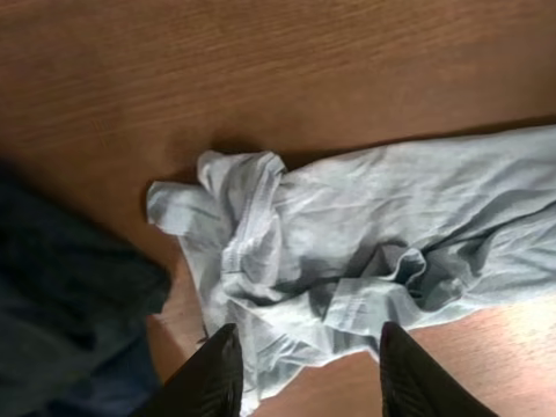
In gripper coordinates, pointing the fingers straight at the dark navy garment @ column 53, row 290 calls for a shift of 17.2 cm left and 8.4 cm down.
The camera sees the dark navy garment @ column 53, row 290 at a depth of 24.6 cm.
